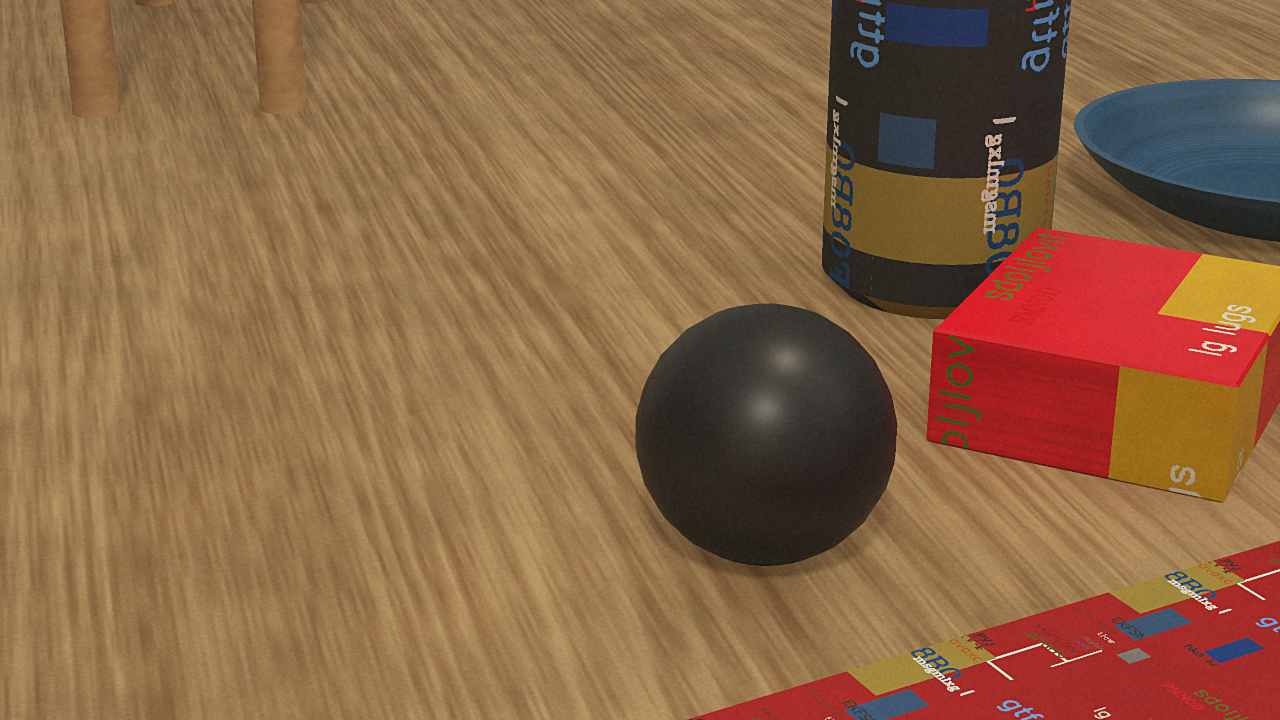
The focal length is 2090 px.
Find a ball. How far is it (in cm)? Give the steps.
Pixel: (766, 434)
Edge pixels: (673, 342), (858, 526)
Size in pixels = √((858 - 673)² + (526 - 342)²) = 261 px
Real size ≈ 5.5 cm
Depth = focal length · real size / size in pixels = 2090 · 5.5 / 261 = 44.0 cm
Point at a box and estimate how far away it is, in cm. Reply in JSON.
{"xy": [1112, 363], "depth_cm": 48.6}
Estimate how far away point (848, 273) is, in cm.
59.3
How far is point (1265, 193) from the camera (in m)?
0.679
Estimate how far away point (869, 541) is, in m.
0.469
